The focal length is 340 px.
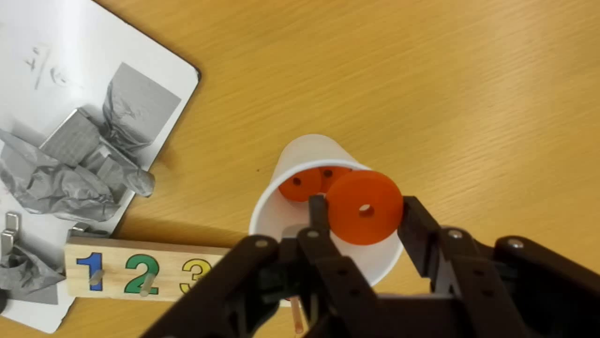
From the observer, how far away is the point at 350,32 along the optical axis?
0.833 feet

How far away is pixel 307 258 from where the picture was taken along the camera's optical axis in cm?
11.0

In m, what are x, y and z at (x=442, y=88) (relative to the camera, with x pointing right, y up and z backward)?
(0.113, 0.067, -0.274)

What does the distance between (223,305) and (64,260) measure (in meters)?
0.276

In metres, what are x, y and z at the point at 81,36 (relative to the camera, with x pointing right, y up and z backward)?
(-0.153, 0.094, -0.239)

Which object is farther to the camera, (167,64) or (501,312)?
(167,64)

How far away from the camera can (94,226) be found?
0.943 feet

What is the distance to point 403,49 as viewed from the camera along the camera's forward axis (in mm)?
261

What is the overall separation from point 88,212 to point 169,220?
0.061 metres

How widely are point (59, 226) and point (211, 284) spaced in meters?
0.257

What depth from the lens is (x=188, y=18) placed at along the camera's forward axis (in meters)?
0.244

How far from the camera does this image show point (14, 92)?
24.9cm

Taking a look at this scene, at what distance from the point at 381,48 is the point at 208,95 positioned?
0.136 meters

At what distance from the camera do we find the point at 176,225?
0.303 meters

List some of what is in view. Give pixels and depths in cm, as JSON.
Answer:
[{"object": "wooden peg board", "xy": [169, 276], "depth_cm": 29.1}]

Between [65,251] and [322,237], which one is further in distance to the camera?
[65,251]

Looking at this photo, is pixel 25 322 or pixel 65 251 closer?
pixel 65 251

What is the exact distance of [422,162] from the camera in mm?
297
